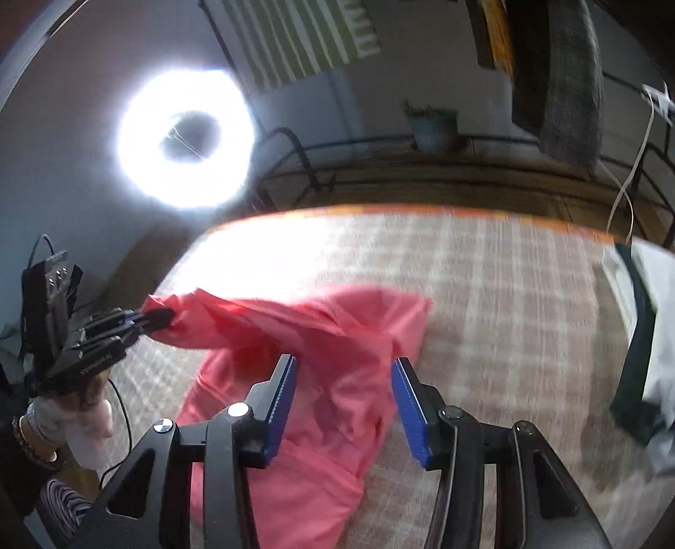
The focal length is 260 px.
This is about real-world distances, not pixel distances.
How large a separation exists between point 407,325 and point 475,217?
0.20 m

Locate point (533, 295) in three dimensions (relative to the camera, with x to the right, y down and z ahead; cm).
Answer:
(19.5, 0.5, 20.5)

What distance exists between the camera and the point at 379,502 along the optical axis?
0.15 m

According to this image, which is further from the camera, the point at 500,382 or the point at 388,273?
the point at 388,273

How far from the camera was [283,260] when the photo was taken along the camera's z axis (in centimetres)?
35.9

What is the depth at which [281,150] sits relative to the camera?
3.316 feet

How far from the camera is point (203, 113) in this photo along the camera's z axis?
34.5 centimetres

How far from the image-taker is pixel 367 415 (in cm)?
16.8

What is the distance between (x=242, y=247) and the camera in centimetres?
43.1

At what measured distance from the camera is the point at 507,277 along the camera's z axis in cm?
23.1

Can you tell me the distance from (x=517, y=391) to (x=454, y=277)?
13.6 centimetres

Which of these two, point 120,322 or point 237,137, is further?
point 237,137

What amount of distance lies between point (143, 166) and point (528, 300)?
646 mm

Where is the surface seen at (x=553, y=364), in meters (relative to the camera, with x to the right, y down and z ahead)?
(0.184, 0.063, 0.156)

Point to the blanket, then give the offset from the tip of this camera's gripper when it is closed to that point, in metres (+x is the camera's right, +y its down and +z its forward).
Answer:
[506, 296], offset (0.168, -0.031, 0.090)

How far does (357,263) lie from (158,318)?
0.23m

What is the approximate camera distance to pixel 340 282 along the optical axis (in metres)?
0.29

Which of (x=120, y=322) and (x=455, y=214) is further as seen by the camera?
(x=455, y=214)

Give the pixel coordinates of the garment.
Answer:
(321, 338)
